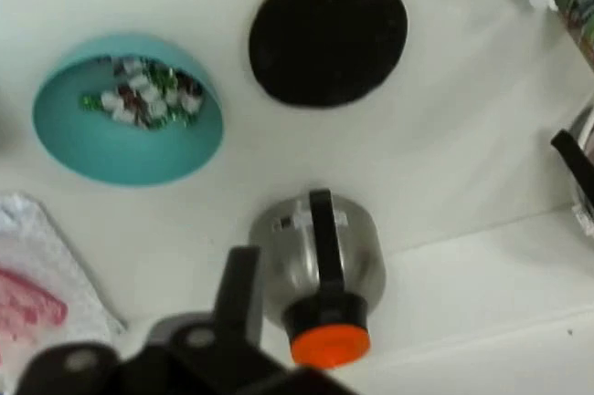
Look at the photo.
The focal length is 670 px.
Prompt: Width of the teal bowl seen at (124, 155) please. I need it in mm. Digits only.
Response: 162

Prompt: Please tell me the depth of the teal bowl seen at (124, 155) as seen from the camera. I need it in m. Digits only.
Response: 0.664

